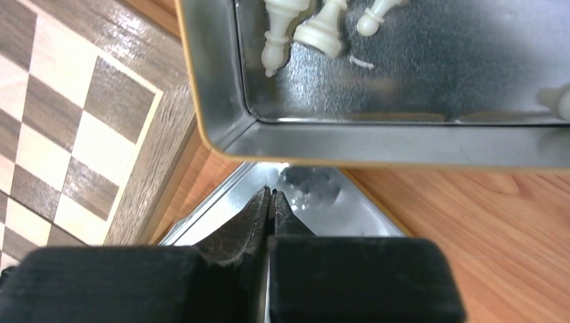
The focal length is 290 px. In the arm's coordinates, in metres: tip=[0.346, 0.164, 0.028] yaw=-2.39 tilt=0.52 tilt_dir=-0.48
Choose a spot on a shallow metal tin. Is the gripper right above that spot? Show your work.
Shallow metal tin: at (448, 105)
Where the gripper would land: (276, 183)
Error right in the picture ≈ 0.079 m
Error up in the picture ≈ 0.047 m
Picture right, in the arm's axes = (cos(yaw), sin(yaw)) = (cos(-2.39), sin(-2.39)) = (-0.731, -0.683)
Picture up, in the arm's axes = (-sin(yaw), cos(yaw)) = (0.683, -0.731)
Move = error right × picture right + error up × picture up = 0.079 × (-0.731, -0.683) + 0.047 × (0.683, -0.731) = (-0.026, -0.088) m
New position = tip + move = (0.346, 0.164) + (-0.026, -0.088) = (0.320, 0.076) m
Length of the move = √((-0.026)² + (-0.088)²) = 0.092 m
Lined up (within 0.02 m)? 0.092 ≥ 0.02, so no
